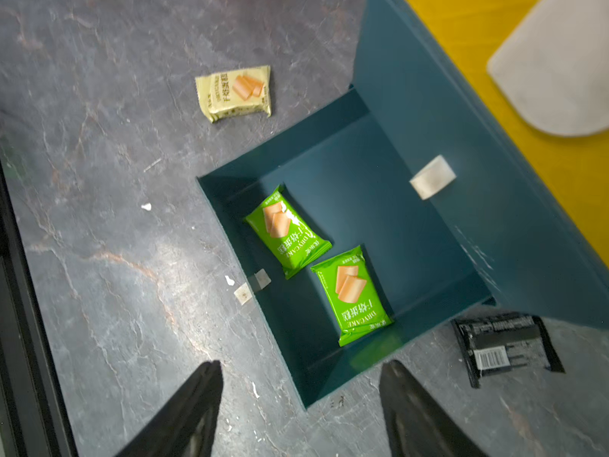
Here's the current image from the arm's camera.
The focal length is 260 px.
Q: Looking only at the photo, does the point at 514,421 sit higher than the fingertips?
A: No
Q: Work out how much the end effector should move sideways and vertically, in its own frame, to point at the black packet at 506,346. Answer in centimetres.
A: Right 17.7 centimetres; down 9.7 centimetres
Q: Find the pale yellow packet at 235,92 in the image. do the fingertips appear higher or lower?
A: Lower
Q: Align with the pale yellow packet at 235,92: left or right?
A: Left
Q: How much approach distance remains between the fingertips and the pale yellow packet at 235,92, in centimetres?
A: About 23.7 centimetres
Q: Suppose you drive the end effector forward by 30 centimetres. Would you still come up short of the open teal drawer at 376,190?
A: No
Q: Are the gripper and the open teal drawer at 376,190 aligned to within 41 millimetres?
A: No
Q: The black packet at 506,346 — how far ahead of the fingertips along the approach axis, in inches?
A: About 3.7 inches
